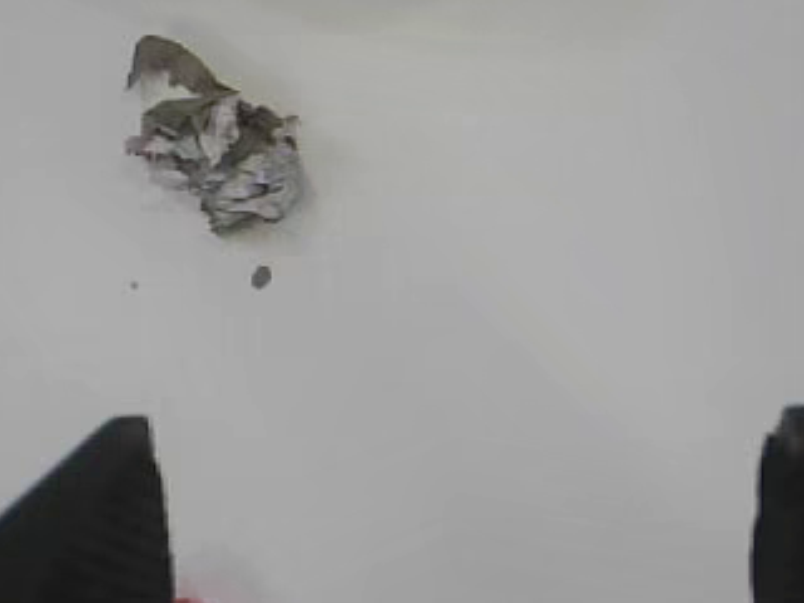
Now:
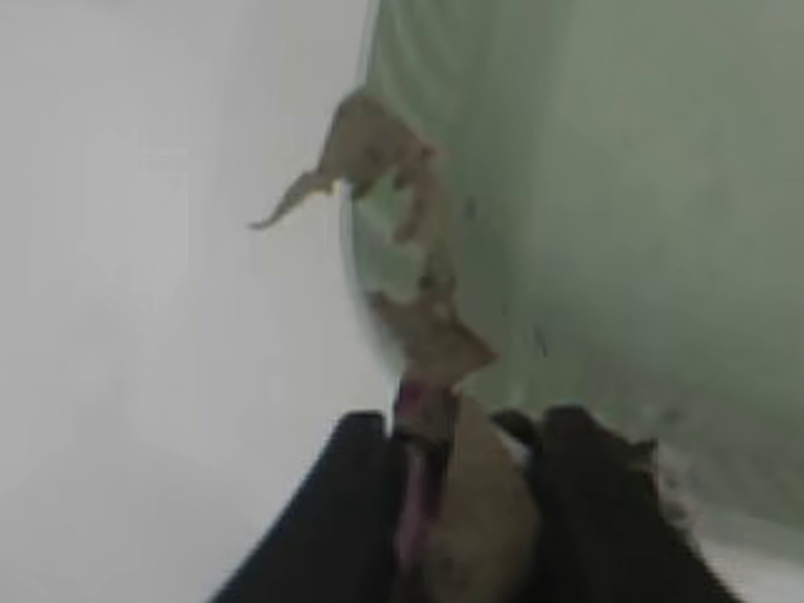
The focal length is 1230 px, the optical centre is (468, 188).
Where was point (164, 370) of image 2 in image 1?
out of view
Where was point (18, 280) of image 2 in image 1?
out of view
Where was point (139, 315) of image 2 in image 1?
out of view
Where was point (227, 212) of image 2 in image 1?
out of view
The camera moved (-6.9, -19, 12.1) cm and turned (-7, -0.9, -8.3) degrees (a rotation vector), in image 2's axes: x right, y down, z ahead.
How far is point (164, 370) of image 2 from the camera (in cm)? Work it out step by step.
In image 1: out of view, so can't triangulate
Depth by eye ≈ 27.4 cm
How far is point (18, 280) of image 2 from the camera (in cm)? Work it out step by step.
In image 1: out of view, so can't triangulate
Depth by eye ≈ 27.7 cm
